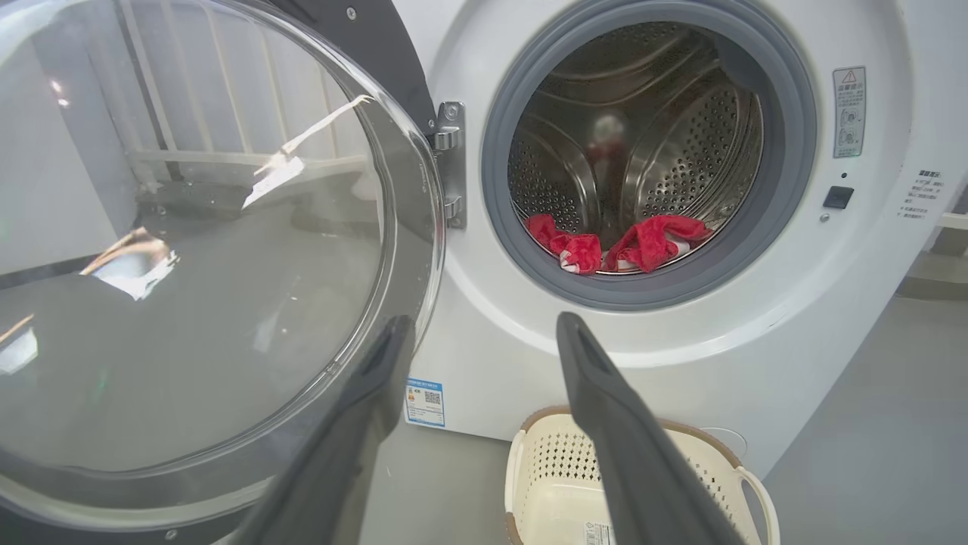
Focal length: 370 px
Prompt: 9 centimetres: is the red garment near (663, 235) wider than that? Write 1 for yes and 0 for no.
Response: 0

Prompt: Camera distance of the basket near (556, 506)? A rough figure will do. Spell it out.
Response: fifty-eight centimetres

Prompt: How long is the red garment near (663, 235) from one end to the other? A rough figure will do. Spell it out.
Response: fourteen centimetres

Prompt: Find the distance between the basket near (556, 506) and the red garment near (663, 235). A rough figure will do. Spell it out.
Response: forty-four centimetres

Prompt: Camera-to-red garment near (663, 235) range? A rough figure will do. Spell it out.
Response: fifty centimetres

